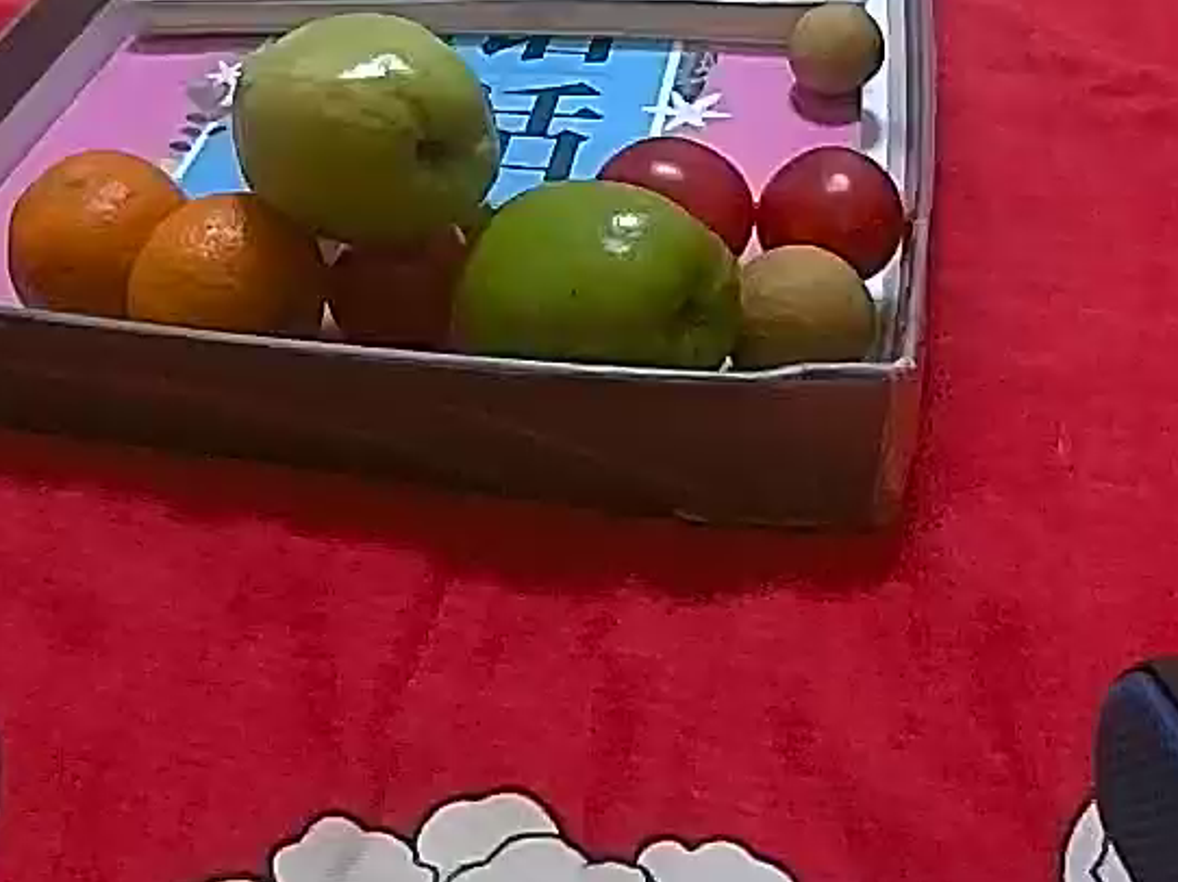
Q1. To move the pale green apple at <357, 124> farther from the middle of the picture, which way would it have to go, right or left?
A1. left

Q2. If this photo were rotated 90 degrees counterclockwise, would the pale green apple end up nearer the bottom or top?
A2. bottom

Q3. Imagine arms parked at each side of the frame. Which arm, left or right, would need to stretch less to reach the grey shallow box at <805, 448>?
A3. right

